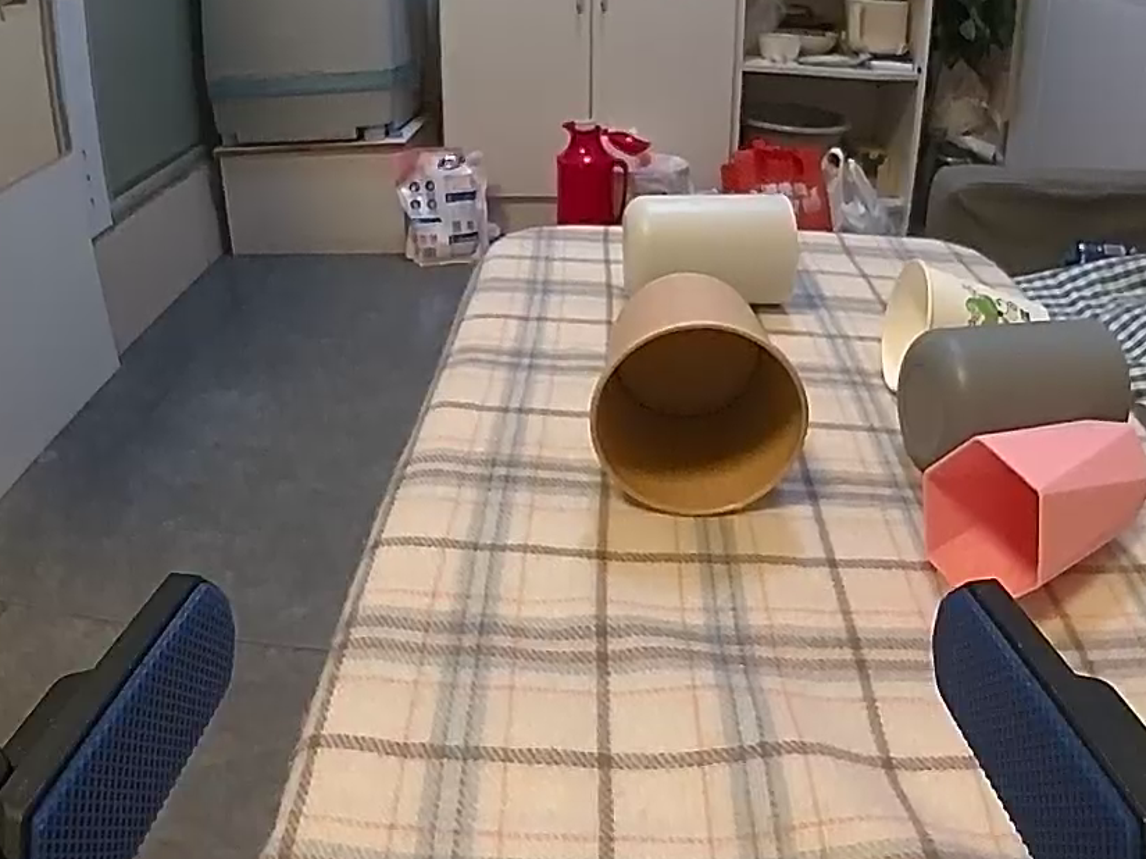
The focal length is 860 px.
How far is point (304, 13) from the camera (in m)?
1.79
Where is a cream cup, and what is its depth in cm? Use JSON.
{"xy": [710, 250], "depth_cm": 50.9}
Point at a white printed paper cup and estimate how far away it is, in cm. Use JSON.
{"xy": [950, 307], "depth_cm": 41.0}
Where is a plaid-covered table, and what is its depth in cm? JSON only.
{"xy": [613, 710], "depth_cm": 26.1}
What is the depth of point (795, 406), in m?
0.35
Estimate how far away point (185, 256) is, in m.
1.85
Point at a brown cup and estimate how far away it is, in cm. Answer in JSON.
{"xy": [698, 394], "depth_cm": 42.1}
